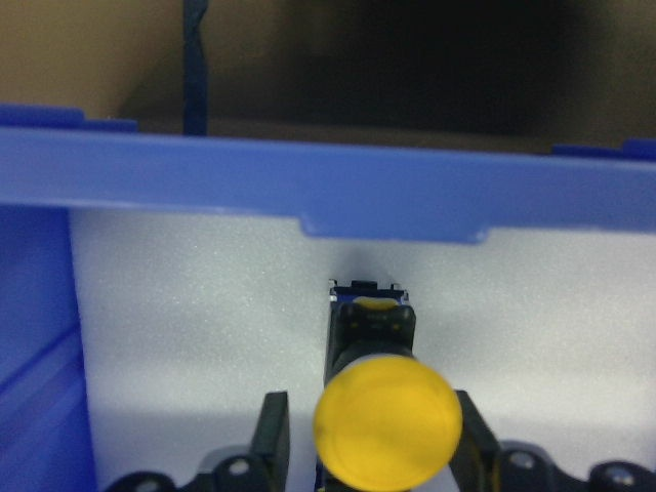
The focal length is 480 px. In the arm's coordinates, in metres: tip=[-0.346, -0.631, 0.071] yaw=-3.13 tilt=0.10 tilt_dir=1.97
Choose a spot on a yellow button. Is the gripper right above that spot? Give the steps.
Yellow button: pixel (387, 424)
Going straight down, the gripper lands at: (365, 417)
Error right in the image ≈ 0.003 m
Error up in the image ≈ 0.018 m
Image right, in the arm's axes = (cos(yaw), sin(yaw)) = (cos(-3.13), sin(-3.13)) = (-1.000, -0.012)
Image up, in the arm's axes = (-sin(yaw), cos(yaw)) = (0.012, -1.000)
Move = error right * image right + error up * image up = 0.003 * (-1.000, -0.012) + 0.018 * (0.012, -1.000) = (-0.003, -0.018) m
New position = tip + move = (-0.346, -0.631) + (-0.003, -0.018) = (-0.349, -0.649) m
Length of the move = sqrt((-0.003)^2 + (-0.018)^2) = 0.018 m
Lined up (within 0.02 m)? 0.018 < 0.02, so yes
